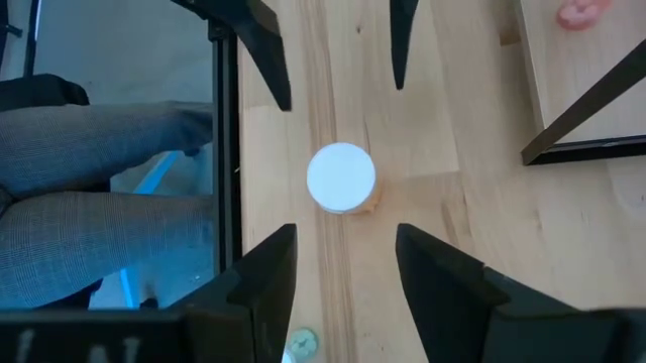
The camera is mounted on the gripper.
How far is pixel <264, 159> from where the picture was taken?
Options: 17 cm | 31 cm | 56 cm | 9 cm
31 cm

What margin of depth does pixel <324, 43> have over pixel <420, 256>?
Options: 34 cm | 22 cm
22 cm

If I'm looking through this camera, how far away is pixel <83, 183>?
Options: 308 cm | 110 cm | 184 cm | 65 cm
65 cm

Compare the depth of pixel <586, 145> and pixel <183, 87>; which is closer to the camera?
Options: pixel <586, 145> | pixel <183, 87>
pixel <586, 145>

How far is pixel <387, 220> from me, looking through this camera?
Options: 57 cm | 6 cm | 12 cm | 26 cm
26 cm

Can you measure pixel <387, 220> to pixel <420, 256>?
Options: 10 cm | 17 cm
17 cm

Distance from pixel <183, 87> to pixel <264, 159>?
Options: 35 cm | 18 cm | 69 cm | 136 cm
136 cm

